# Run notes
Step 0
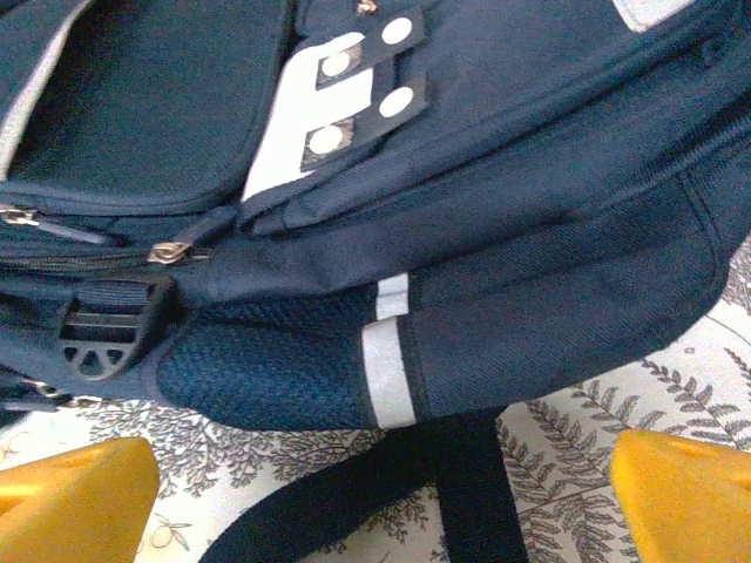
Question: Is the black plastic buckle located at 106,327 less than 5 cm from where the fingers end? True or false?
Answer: false

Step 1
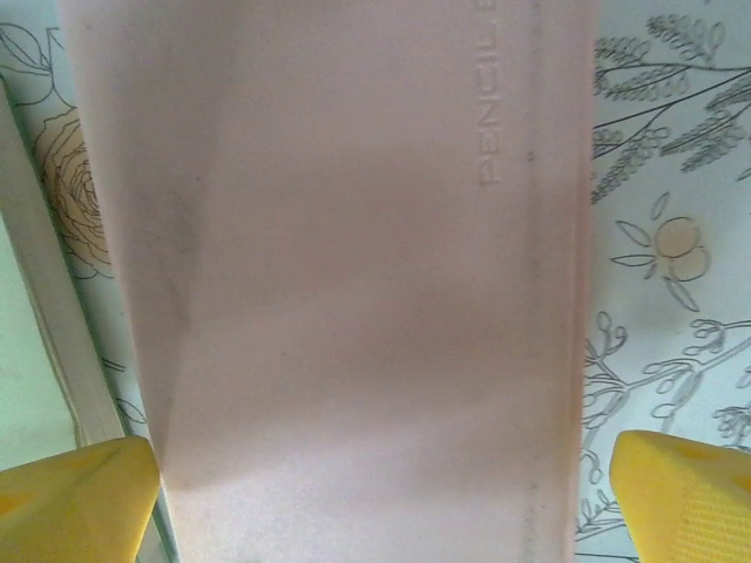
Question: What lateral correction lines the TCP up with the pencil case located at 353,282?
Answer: left: 0.6 cm

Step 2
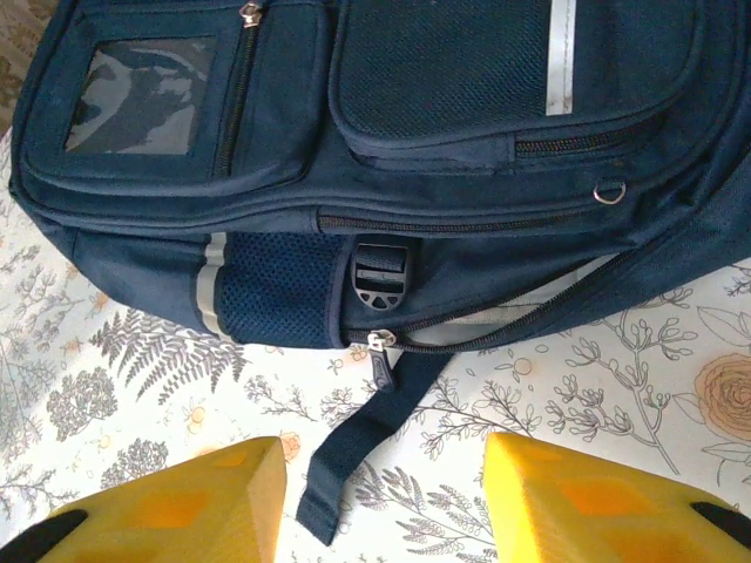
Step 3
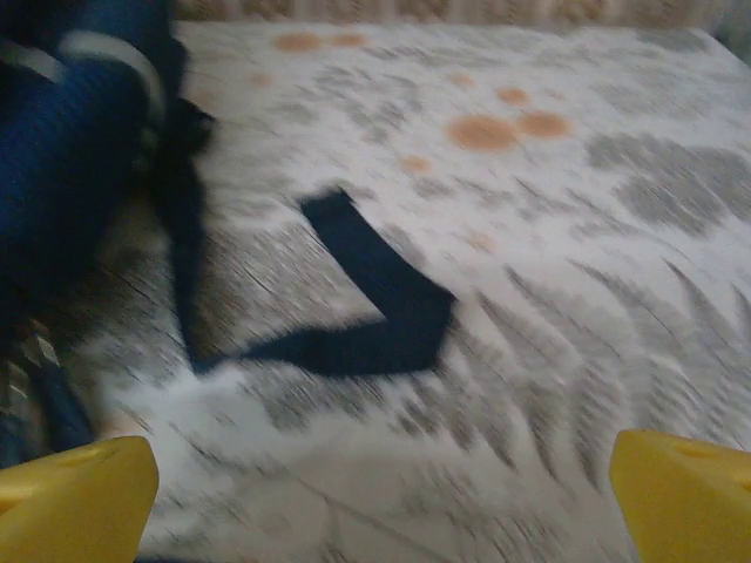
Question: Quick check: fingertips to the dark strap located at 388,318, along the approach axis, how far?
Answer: ~8.7 cm

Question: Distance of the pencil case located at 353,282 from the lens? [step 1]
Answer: ~7.9 cm

